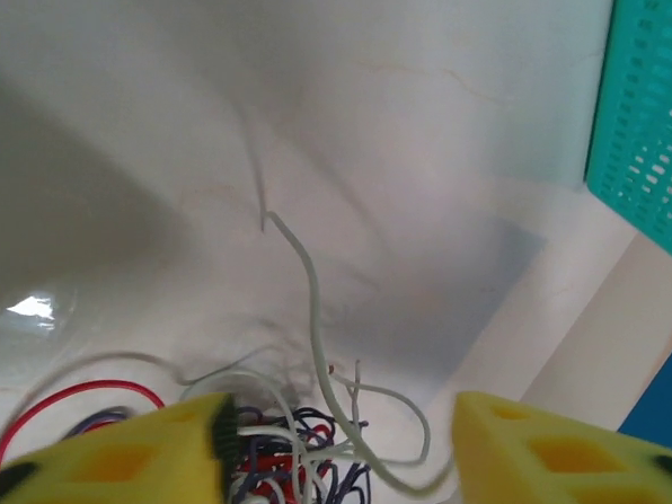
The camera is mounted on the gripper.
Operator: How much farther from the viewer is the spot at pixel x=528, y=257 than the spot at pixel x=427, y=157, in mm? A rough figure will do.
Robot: 160
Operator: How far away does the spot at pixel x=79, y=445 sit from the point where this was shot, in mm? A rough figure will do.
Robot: 69
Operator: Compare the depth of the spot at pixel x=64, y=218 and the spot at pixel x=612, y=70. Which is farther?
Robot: spot at pixel x=612, y=70
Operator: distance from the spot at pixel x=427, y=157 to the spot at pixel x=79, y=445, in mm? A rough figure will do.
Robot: 139
